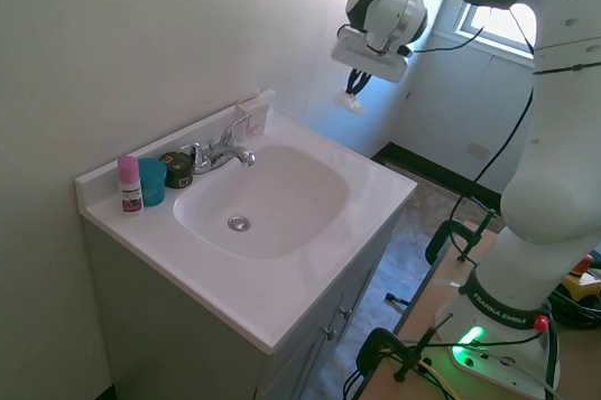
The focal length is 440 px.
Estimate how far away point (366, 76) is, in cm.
116.4
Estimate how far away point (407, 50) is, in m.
1.078
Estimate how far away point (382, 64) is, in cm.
112.6
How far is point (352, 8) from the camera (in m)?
0.933
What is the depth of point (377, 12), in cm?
92.4
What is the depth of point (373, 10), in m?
0.914
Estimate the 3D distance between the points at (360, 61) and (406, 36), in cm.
18.2
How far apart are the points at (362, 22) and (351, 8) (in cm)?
3.8
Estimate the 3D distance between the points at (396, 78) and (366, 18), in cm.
26.0
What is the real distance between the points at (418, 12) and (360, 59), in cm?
21.1
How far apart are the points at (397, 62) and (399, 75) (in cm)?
3.7
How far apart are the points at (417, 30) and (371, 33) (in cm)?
9.6
